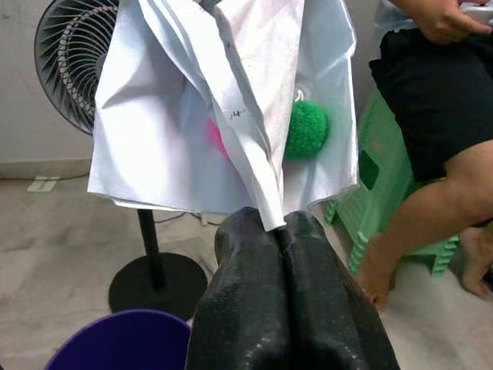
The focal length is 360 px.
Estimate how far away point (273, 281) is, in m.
0.064
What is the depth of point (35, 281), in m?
1.069
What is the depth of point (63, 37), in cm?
58.5
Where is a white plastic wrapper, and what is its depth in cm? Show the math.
Position in the image: (181, 173)
Opposite edges: (96, 115), (354, 115)
Apparent size = 354 - 96 = 258 px
Physical size ≈ 9.0 cm
Depth = focal length × physical size / apparent size = 360 × 9.0 / 258 = 12.6 cm
